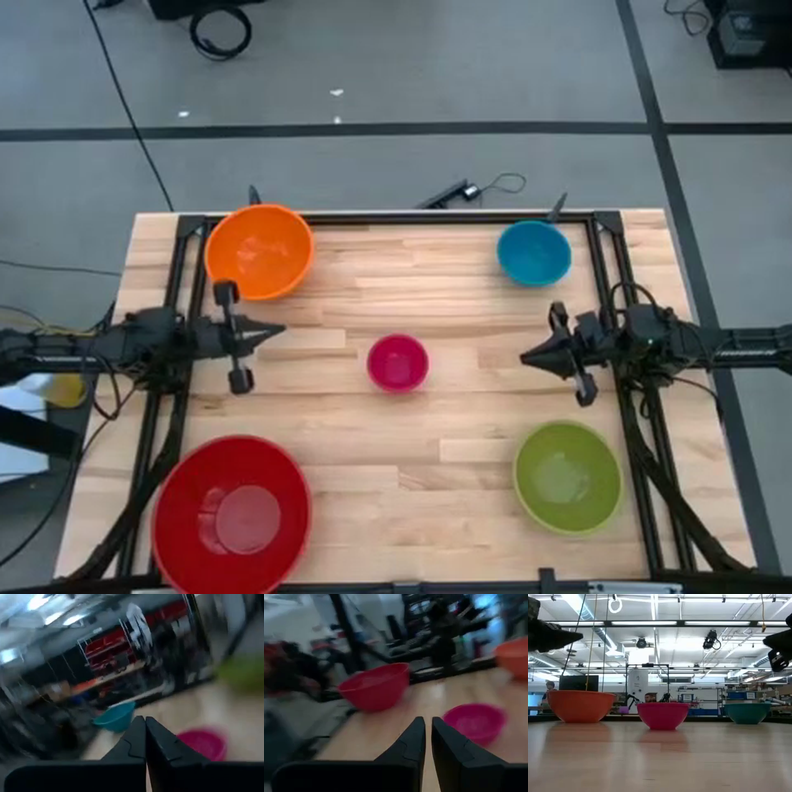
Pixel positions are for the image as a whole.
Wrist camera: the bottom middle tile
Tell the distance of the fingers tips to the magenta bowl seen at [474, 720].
About 0.288 m
